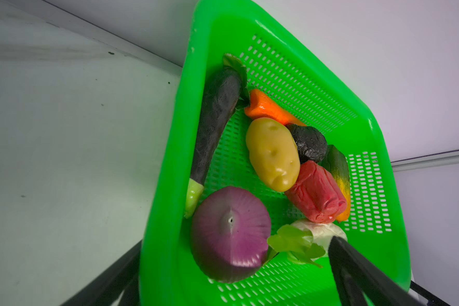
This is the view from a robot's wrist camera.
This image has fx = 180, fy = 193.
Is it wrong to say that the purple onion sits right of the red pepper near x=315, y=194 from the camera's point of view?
Yes.
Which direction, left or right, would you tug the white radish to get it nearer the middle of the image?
Left.
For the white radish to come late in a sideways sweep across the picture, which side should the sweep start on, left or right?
Left.
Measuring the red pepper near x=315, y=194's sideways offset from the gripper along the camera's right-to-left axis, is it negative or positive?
Negative.
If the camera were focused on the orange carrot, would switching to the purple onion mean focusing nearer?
Yes.
